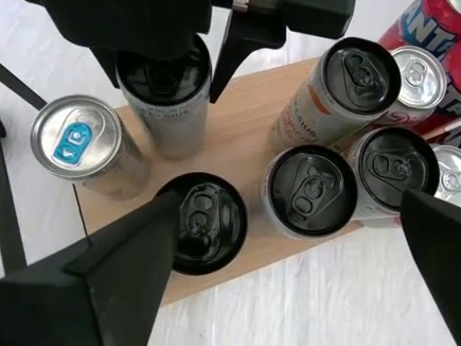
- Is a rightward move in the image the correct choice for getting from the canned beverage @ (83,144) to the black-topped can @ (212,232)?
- Yes
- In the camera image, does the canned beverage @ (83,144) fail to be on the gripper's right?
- Yes
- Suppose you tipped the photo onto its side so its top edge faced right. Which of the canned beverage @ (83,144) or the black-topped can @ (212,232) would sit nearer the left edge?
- The black-topped can
